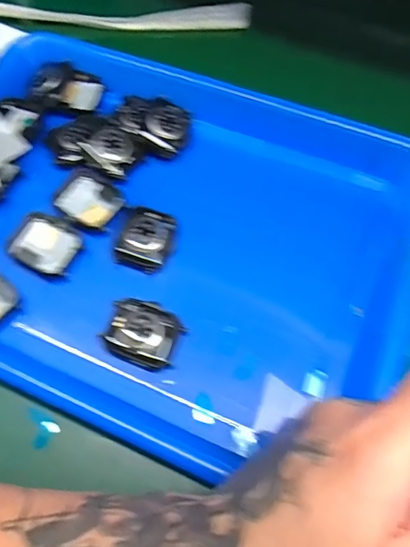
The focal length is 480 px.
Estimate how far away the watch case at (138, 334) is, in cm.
29.0
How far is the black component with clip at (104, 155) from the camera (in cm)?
33.9
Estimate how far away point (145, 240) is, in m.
0.308
